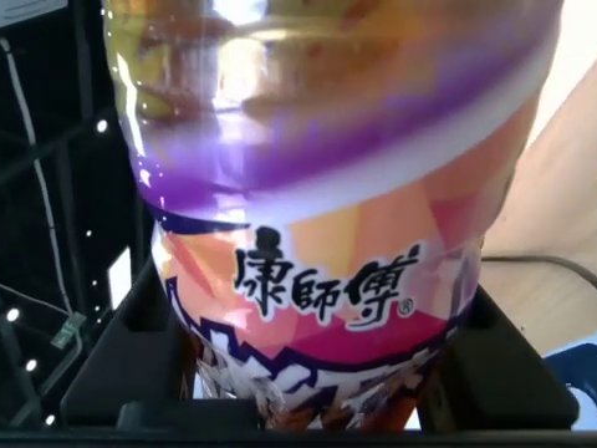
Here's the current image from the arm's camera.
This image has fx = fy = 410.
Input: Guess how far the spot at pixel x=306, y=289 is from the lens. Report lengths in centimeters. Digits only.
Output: 6.1
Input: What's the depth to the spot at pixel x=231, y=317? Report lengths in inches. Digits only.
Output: 2.6
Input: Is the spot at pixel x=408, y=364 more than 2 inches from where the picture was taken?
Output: yes
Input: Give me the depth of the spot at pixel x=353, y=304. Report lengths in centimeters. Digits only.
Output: 6.3
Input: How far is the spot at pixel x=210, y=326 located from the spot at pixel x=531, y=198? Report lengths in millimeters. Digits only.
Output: 405
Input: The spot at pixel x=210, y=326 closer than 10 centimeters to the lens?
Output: yes
